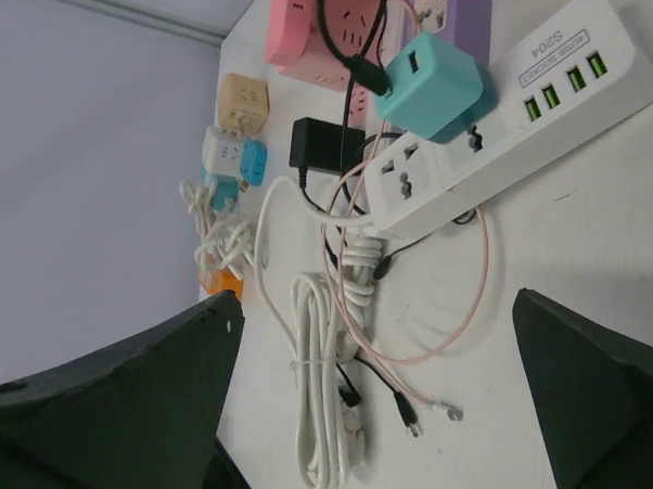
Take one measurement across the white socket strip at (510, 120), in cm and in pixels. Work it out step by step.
Physical size ≈ 15.5 cm
Opposite edges: (372, 215), (630, 38)
Size in the image = √((630 - 372)² + (215 - 38)²) = 313 px
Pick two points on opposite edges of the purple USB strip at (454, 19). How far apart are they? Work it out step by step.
Physical size ≈ 4.4 cm
Opposite edges: (421, 18), (491, 21)
Size in the image = √((491 - 421)² + (21 - 18)²) = 70 px
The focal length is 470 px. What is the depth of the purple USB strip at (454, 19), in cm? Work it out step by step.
Distance = focal length × physical size / size in the image = 470 × 4.4 / 70 = 29.5 cm
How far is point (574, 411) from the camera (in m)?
0.103
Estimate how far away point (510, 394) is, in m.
0.256
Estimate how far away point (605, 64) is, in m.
0.191
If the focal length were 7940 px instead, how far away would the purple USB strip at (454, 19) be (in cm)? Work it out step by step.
Distance = focal length × physical size / size in the image = 7940 × 4.4 / 70 = 499.1 cm
